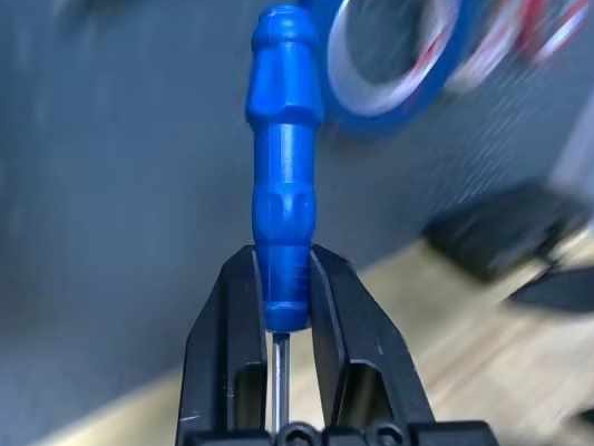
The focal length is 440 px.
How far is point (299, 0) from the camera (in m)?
0.23
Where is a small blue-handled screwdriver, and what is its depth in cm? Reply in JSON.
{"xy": [285, 147], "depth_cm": 11.7}
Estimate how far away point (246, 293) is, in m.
0.10
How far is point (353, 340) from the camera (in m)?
0.09
